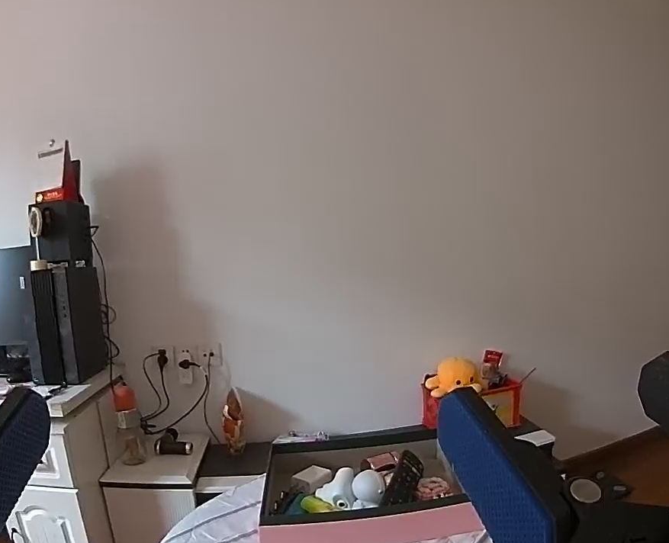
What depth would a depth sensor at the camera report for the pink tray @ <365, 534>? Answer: The depth is 0.50 m.
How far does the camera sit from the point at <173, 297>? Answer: Its depth is about 1.60 m.
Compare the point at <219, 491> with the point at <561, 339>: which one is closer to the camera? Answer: Pretty sure it's the point at <219, 491>.
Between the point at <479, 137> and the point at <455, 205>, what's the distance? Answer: They're about 0.30 m apart.
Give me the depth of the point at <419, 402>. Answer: About 1.71 m.
